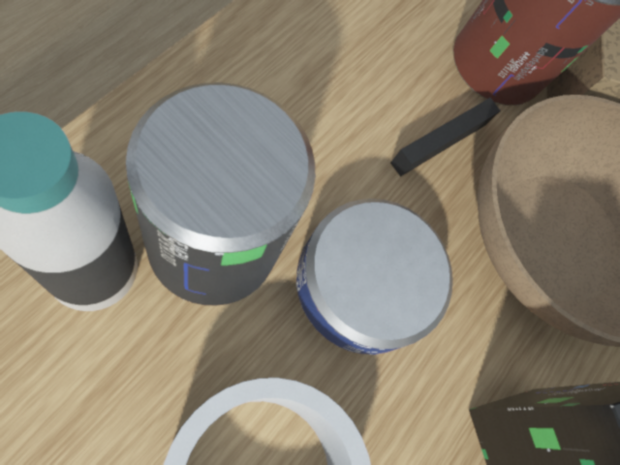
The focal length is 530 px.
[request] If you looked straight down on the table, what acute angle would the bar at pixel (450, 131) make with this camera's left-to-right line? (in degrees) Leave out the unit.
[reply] 35
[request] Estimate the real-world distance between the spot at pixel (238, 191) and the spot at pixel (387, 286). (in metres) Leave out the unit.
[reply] 0.116
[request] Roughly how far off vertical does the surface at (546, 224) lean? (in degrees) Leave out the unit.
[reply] 90
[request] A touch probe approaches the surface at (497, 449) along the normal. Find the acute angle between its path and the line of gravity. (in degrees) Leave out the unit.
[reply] 90
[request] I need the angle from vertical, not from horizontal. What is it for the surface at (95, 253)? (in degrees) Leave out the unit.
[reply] 0
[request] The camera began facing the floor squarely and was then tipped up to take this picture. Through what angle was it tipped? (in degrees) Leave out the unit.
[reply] 23
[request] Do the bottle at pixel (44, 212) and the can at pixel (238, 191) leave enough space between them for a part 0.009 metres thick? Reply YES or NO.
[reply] NO
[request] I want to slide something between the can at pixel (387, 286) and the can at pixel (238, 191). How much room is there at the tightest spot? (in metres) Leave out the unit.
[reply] 0.013
